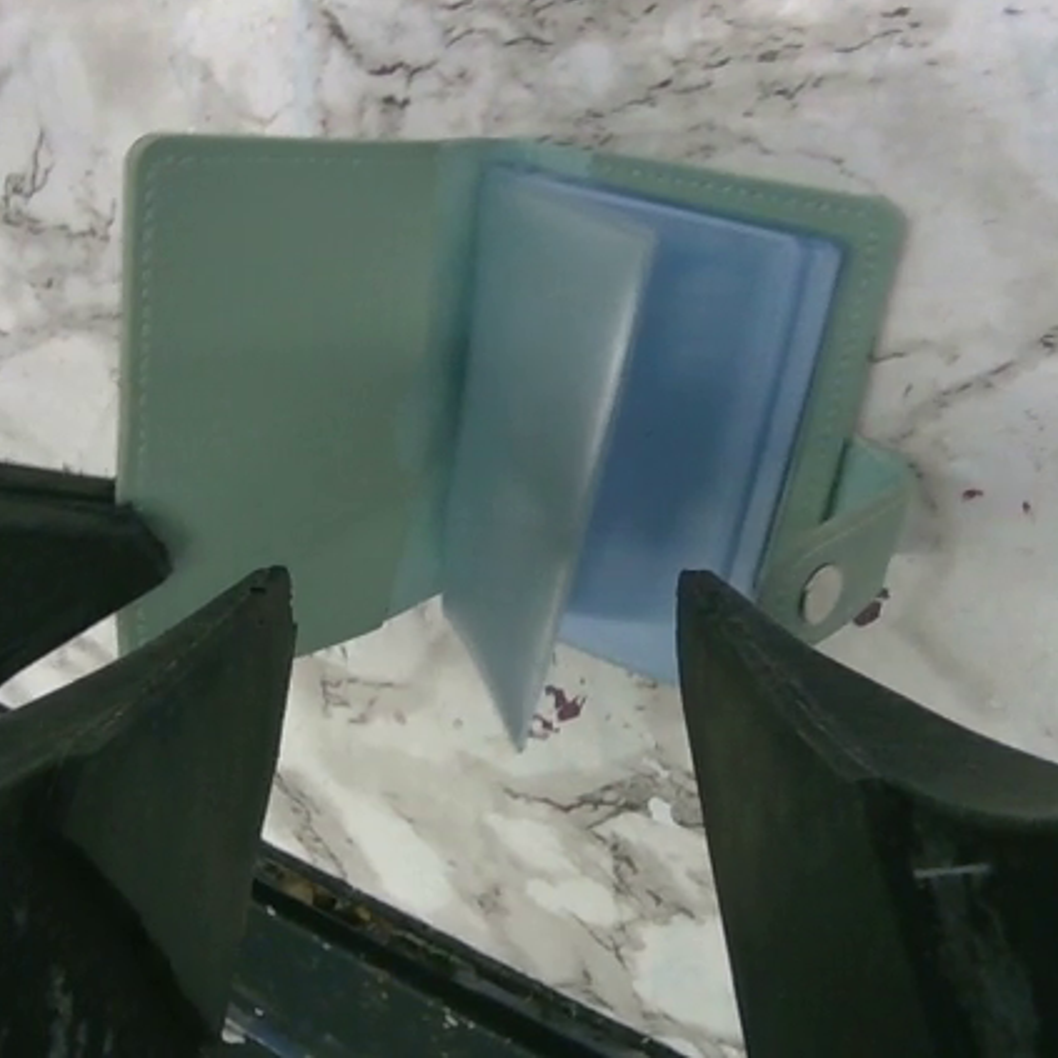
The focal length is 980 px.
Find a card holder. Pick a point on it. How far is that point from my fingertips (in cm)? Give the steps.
Where the fingertips would meet: at (482, 593), depth ≈ 14.9 cm
Card holder: at (516, 381), depth ≈ 17.6 cm
Forward = object depth - fingertip depth = 17.6 - 14.9 = 2.7 cm
Right of the fingertips ≈ 0.5 cm
Down from the fingertips ≈ -3.4 cm
Total distance = sqrt(forward^2 + right^2 + down^2) = sqrt(2.7^2 + 0.5^2 + (-3.4)^2) = 4.4 cm
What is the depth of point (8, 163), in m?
0.282
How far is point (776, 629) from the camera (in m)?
0.115
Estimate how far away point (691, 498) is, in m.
0.172
